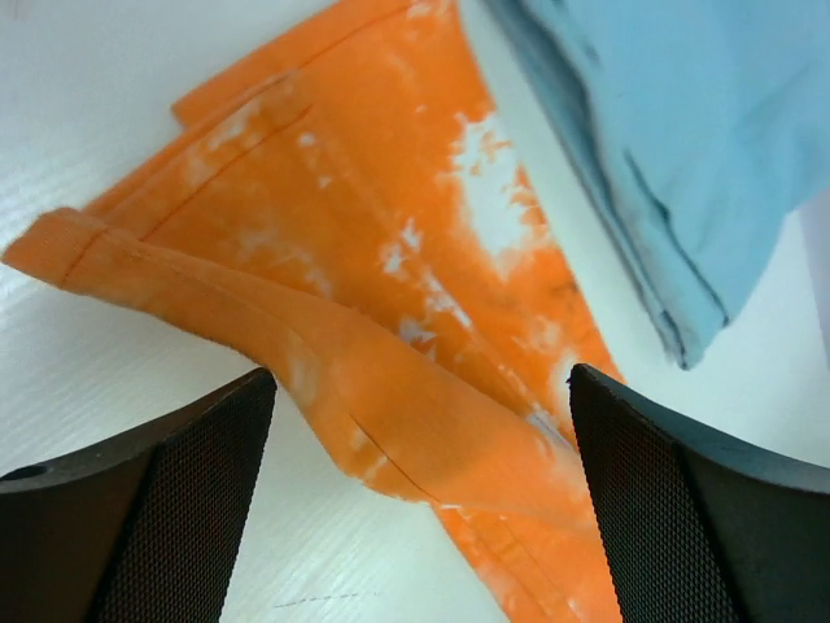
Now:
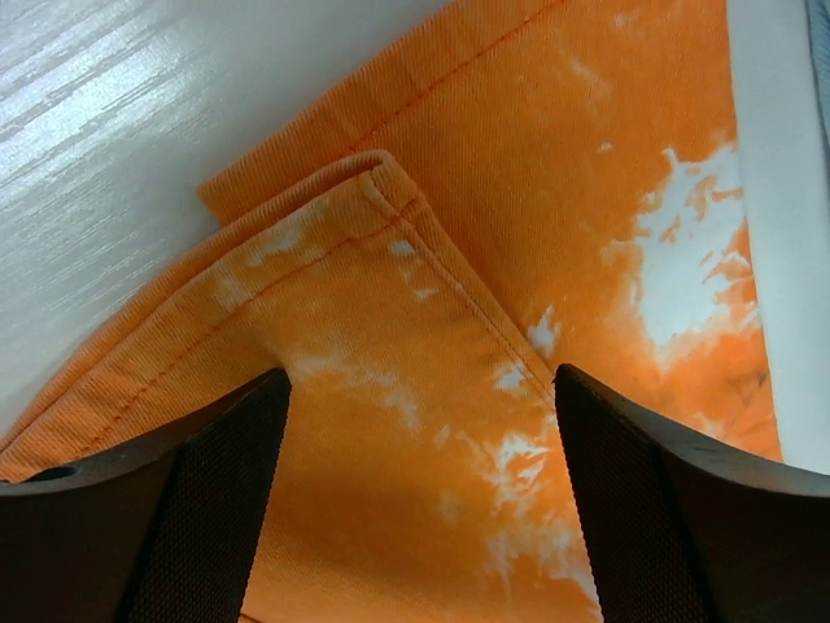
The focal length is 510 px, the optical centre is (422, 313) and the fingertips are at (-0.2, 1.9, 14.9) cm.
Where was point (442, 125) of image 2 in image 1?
[320, 83]
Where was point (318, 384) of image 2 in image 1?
[257, 258]
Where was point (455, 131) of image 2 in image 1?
[329, 88]
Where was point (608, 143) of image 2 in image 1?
[422, 106]
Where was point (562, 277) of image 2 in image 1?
[413, 196]
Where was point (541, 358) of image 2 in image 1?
[413, 253]
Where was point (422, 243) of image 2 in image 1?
[319, 135]
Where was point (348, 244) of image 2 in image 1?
[275, 133]
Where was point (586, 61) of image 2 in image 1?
[398, 56]
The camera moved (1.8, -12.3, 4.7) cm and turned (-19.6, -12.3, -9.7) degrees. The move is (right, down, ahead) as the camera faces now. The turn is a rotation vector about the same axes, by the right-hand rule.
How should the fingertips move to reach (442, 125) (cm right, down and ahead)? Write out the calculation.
In image 1: (320, 83)
Lens distortion: small
Corrected for the turn = (320, 83) rotated by (19.6, 12.3, 9.7) degrees = (487, -180)
Parallax in y = -180 − 125 = -305 px
Pixels from centre = -180 − 313 = -493 px
Depth = (focal length × move down − pixels from centre × move ahead) ÷ parallax = (510 × (-12.3) − (-493) × 4.7) ÷ (-305) = (-6273 − (-2317.1)) ÷ (-305) = -3955.9 ÷ (-305) = 13.0 cm
Right of the camera = (x − centre x) × depth ÷ focal length = (442 − 422) × 13.0 ÷ 510 = 0.5 cm
Down from the camera = (y − centre y) × depth ÷ focal length = (125 − 313) × 13.0 ÷ 510 = -4.8 cm
Offset = (right, down, depth) − fingertips = (0.5, -4.8, 13.0) − (-0.2, 1.9, 14.9) = (0.7, -6.7, -1.9) cm
Between the fingers? no
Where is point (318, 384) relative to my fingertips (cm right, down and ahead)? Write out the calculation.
In image 1: (257, 258)
Lens distortion: small
Corrected for the turn = (257, 258) rotated by (19.6, 12.3, 9.7) degrees = (389, 54)
Parallax in y = 54 − 384 = -330 px
Pixels from centre = 54 − 313 = -259 px
Depth = (focal length × move down − pixels from centre × move ahead) ÷ parallax = (510 × (-12.3) − (-259) × 4.7) ÷ (-330) = (-6273 − (-1217.3)) ÷ (-330) = -5055.7 ÷ (-330) = 15.3 cm
Right of the camera = (x − centre x) × depth ÷ focal length = (318 − 422) × 15.3 ÷ 510 = -3.1 cm
Down from the camera = (y − centre y) × depth ÷ focal length = (384 − 313) × 15.3 ÷ 510 = 2.1 cm
Offset = (right, down, depth) − fingertips = (-3.1, 2.1, 15.3) − (-0.2, 1.9, 14.9) = (-2.9, 0.2, 0.4) cm
Between the fingers? maybe
